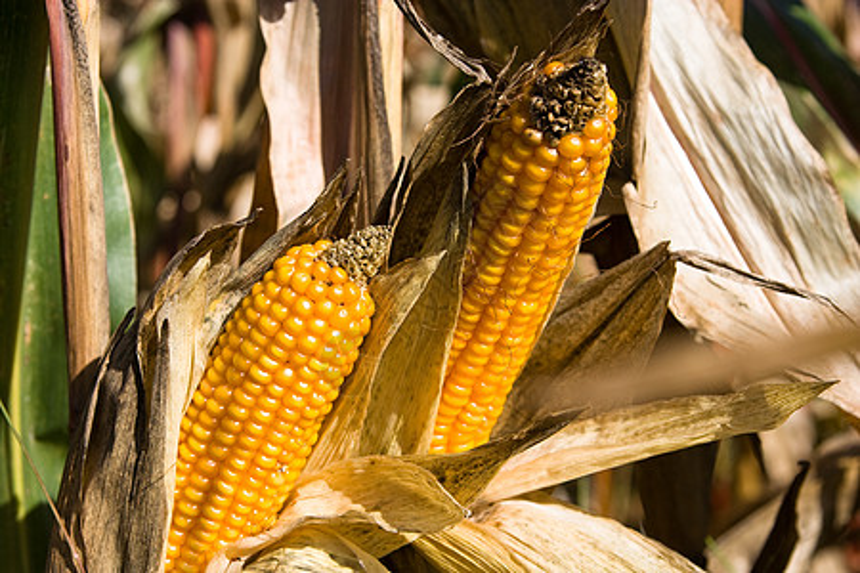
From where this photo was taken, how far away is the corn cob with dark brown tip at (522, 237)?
I'd estimate 18.8 inches.
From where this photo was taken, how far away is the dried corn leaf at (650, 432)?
I'd estimate 20.8 inches.
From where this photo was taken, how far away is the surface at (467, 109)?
I'd estimate 19.3 inches.
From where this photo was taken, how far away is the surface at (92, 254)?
I'd estimate 20.5 inches.
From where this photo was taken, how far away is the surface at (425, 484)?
I'd estimate 18.7 inches.
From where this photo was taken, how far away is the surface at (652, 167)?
I'd estimate 23.3 inches.
